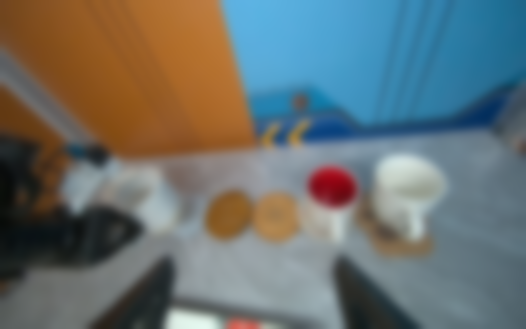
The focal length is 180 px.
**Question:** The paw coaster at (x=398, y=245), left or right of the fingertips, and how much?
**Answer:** Right: 23.6 centimetres

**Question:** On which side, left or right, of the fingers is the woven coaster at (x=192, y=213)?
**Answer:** Left

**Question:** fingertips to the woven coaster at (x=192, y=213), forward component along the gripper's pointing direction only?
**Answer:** 28.2 centimetres

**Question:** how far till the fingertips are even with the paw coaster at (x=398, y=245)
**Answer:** 14.7 centimetres

